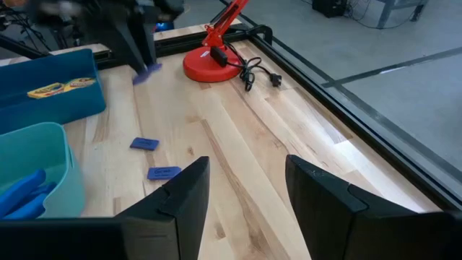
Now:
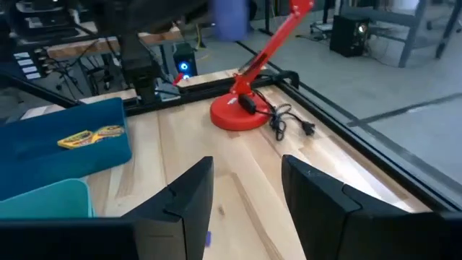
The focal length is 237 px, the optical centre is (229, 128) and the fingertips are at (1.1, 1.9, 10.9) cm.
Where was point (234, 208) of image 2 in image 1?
[203, 148]
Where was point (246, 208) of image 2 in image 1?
[213, 148]
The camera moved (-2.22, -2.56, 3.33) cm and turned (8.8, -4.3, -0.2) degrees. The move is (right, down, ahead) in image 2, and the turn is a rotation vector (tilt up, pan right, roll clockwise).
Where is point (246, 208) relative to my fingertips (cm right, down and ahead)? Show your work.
Same point in image 1: (213, 148)
Lens distortion: small
With the camera's turn undone = (213, 148) rotated by (-8.8, 4.3, 0.2) degrees = (231, 185)
Disparity in y = 185 − 208 = -23 px
Pixels from centre = 185 − 128 = 57 px
Depth = (focal length × move down − pixels from centre × move ahead) ÷ disparity = (237 × (-2.56) − 57 × 3.33) ÷ (-23) = (-606.72 − 189.81) ÷ (-23) = -796.53 ÷ (-23) = 34.6 cm
Right of the camera = (x − centre x) × depth ÷ focal length = (246 − 229) × 34.6 ÷ 237 = 2.5 cm
Down from the camera = (y − centre y) × depth ÷ focal length = (208 − 128) × 34.6 ÷ 237 = 11.7 cm
From the fingertips = (right, down, depth) − fingertips = (2.5, 11.7, 34.6) − (1.1, 1.9, 10.9) = (1.4, 9.8, 23.7) cm
Is that point where the fingertips would close? no
